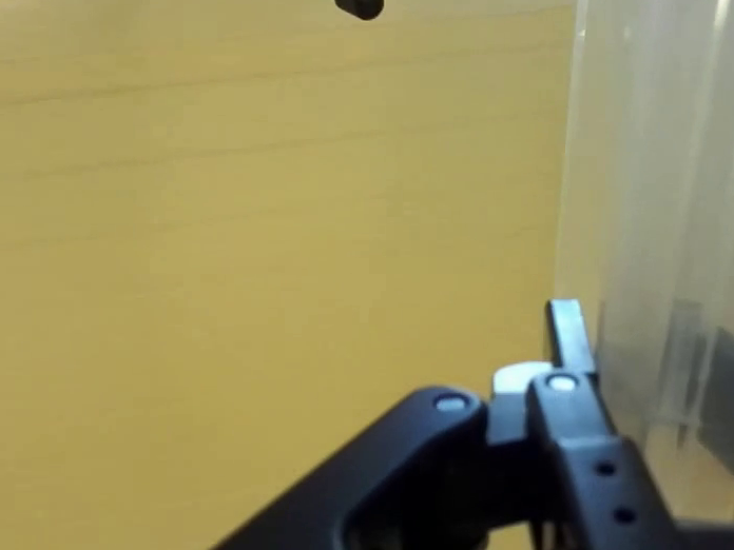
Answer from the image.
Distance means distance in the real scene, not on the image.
[request] What's the length of the vector from pixel (x=54, y=30) to pixel (x=554, y=384)? A rough figure will do.
[reply] About 823mm.
[request] what is distance of pixel (x=323, y=346) to the camera
A rough figure will do.
[reply] 1003mm from the camera.
[request] Please determine whether pixel (x=83, y=103) is closer to the camera than pixel (x=463, y=358).
[reply] Yes
